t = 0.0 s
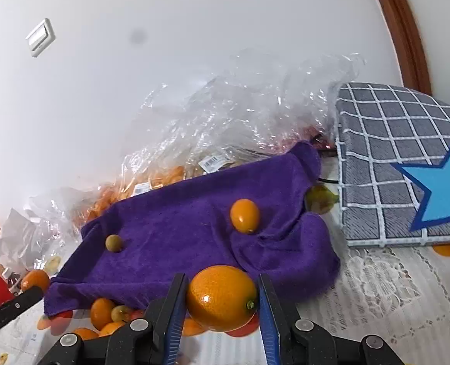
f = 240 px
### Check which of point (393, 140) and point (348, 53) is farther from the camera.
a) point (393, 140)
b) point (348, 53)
b

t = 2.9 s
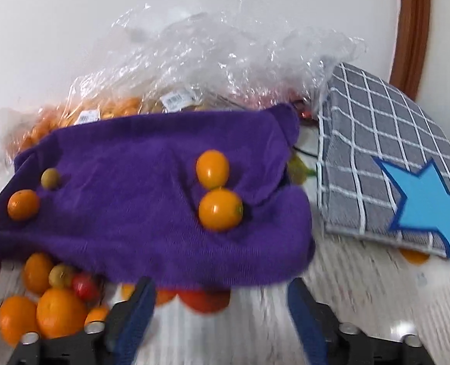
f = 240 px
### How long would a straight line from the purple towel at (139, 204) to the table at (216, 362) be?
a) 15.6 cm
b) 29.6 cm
a

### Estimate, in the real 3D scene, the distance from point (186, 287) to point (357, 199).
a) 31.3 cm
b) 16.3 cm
b

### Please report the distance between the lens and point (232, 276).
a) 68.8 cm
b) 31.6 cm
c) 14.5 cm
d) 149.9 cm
c

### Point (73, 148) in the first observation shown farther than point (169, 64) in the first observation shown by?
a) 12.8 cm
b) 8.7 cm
b

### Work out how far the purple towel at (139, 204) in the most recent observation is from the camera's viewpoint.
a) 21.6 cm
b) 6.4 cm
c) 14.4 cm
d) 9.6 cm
a

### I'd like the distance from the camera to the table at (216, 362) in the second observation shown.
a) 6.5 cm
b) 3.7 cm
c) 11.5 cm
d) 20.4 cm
c

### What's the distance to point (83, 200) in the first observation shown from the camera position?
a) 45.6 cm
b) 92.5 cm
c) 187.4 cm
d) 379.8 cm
a

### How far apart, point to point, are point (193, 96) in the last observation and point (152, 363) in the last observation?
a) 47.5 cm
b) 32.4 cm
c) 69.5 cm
b

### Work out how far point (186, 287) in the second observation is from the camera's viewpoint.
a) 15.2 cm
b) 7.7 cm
a

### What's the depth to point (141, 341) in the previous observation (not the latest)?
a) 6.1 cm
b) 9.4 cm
a

